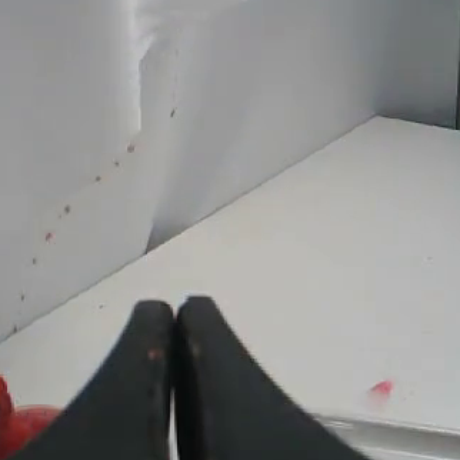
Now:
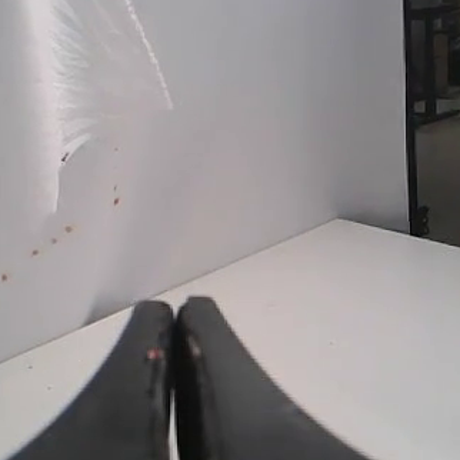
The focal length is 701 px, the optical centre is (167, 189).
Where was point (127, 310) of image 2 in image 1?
[187, 233]
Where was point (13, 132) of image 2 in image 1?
[79, 35]
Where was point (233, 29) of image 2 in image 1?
out of view
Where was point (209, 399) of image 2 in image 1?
on the gripper
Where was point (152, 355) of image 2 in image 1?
on the gripper
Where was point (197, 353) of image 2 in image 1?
on the gripper
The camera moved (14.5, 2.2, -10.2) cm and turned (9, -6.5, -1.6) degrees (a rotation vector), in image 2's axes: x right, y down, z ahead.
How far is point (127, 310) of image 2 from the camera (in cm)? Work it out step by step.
Same point in image 1: (187, 233)
Lens distortion: small
Corrected for the turn = (187, 233) rotated by (-9, 6.5, 1.6) degrees = (266, 348)
Disparity in x = 266 - 127 = 139 px
Pixels from centre = 266 - 167 = 99 px
Depth = (focal length · move right - pixels from centre · move ahead) / disparity = (701 · 14.5 - 99 · (-10.2)) / 139 = (10164.5 - (-1009.8)) / 139 = 11174.3 / 139 = 80.4 cm
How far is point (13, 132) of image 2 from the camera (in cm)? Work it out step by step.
Same point in image 1: (79, 35)
Lens distortion: small
Corrected for the turn = (79, 35) rotated by (-9, 6.5, 1.6) degrees = (163, 147)
Disparity in x = 163 - 13 = 150 px
Pixels from centre = 163 - 167 = -4 px
Depth = (focal length · move right - pixels from centre · move ahead) / disparity = (701 · 14.5 - (-4) · (-10.2)) / 150 = (10164.5 - 40.8) / 150 = 10123.7 / 150 = 67.5 cm
